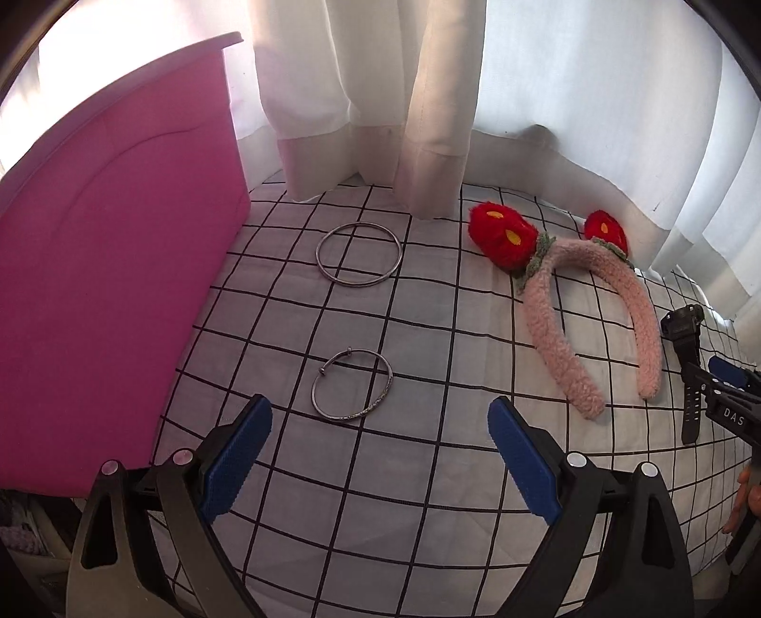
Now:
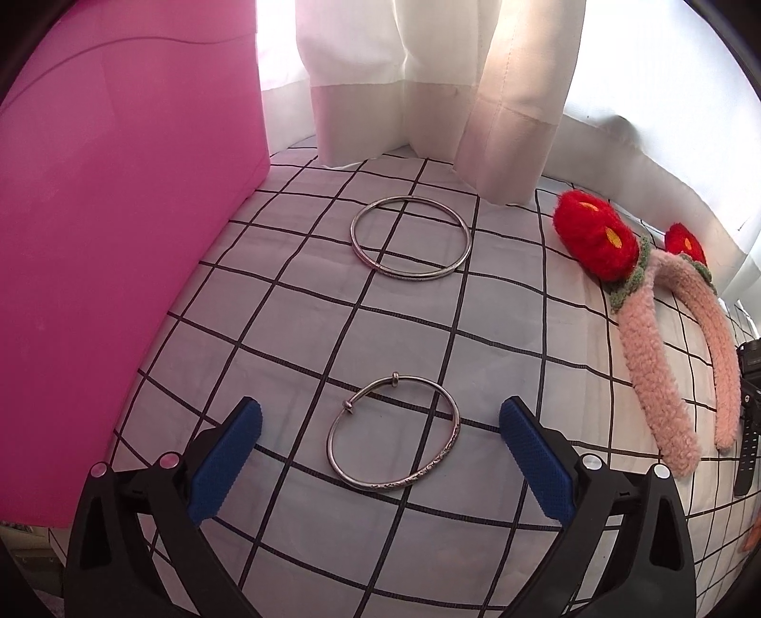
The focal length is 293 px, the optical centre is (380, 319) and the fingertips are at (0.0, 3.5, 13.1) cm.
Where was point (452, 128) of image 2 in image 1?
[390, 159]
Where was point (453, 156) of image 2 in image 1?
[392, 182]
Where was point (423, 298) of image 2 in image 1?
[367, 298]
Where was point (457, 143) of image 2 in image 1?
[394, 172]
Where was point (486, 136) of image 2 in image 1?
[412, 170]
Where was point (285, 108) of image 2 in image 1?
[257, 150]
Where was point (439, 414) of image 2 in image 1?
[379, 371]
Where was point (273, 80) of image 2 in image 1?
[245, 129]
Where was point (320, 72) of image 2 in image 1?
[282, 128]
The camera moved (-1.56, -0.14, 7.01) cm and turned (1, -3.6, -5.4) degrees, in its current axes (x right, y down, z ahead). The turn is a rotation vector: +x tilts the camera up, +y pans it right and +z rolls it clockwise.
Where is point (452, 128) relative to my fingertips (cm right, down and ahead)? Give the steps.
Same point in image 1: (390, 159)
Lens distortion: too large to triangulate
Estimated depth ≈ 18.2 cm
Right of the camera ≈ 5.5 cm
Down from the camera ≈ -14.5 cm
Offset = (right, down, depth) − fingertips = (5.5, -14.5, 18.2) − (0.0, 3.5, 13.1) = (5.5, -18.0, 5.1) cm
Would the fingertips close on that exact spot? no
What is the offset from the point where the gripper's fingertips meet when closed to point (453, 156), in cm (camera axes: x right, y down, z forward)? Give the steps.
Same point in image 1: (392, 182)
Lens distortion: too large to triangulate
Estimated depth ≈ 20.1 cm
Right of the camera ≈ 5.8 cm
Down from the camera ≈ -12.9 cm
Offset = (right, down, depth) − fingertips = (5.8, -12.9, 20.1) − (0.0, 3.5, 13.1) = (5.8, -16.4, 7.0) cm
Would the fingertips close on that exact spot? no
